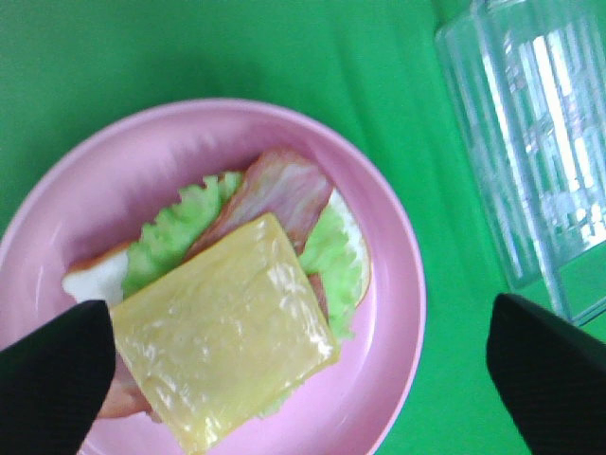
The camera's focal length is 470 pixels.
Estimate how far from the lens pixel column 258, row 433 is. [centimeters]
25.7
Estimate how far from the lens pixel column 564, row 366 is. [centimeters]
9.1
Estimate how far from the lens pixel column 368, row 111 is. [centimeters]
26.9
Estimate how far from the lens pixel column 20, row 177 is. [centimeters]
22.0
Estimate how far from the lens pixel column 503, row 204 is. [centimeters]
29.8
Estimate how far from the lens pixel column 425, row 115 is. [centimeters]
28.1
